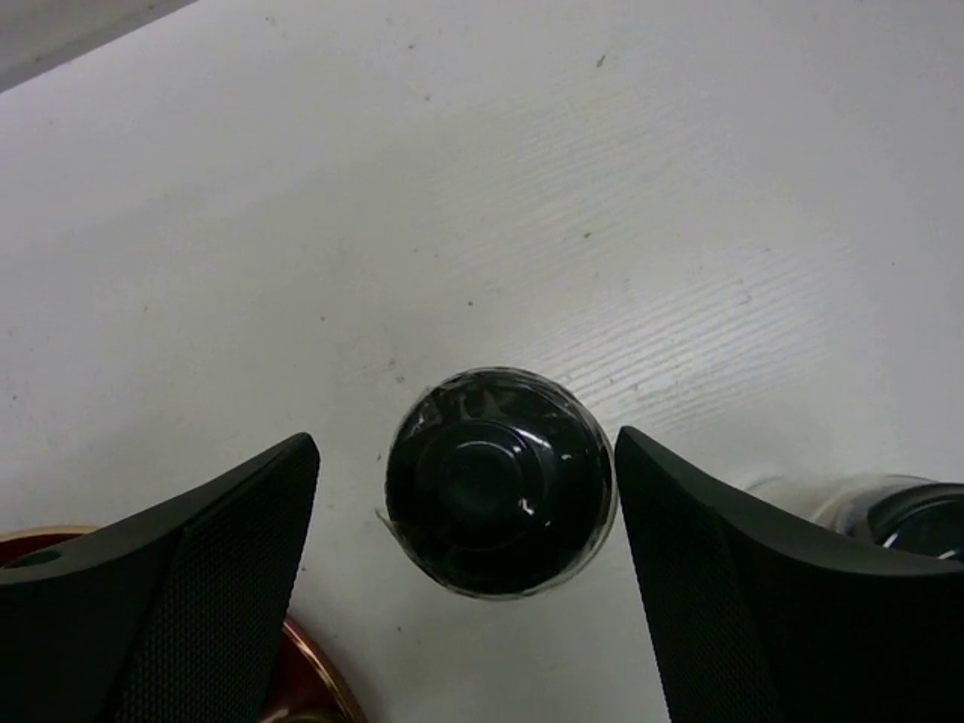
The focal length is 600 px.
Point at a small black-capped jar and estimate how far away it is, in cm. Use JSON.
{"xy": [500, 488], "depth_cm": 13.3}
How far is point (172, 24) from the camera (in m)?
0.324
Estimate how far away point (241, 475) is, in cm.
11.3
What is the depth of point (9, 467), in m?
0.283
